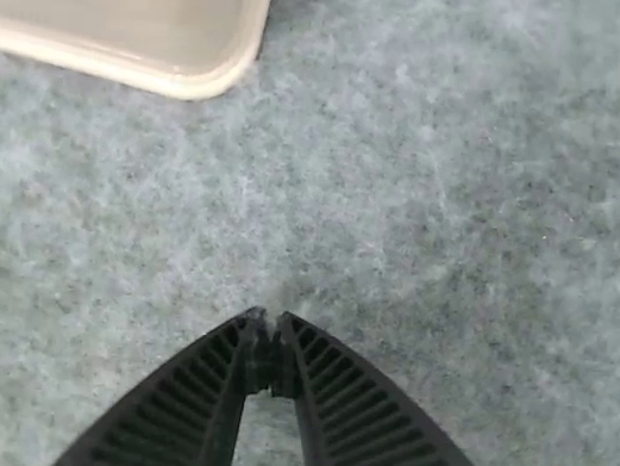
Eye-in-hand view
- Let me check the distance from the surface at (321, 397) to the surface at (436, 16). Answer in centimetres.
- 10.5 cm.
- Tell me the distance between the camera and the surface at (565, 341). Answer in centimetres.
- 14.0 cm.
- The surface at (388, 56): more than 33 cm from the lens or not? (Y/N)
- N.
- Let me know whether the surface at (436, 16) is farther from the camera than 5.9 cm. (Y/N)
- Y.
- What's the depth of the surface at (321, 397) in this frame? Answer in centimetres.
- 9.9 cm.
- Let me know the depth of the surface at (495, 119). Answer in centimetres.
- 14.4 cm.
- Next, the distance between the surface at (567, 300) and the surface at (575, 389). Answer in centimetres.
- 2.3 cm.
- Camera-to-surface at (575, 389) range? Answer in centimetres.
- 13.9 cm.
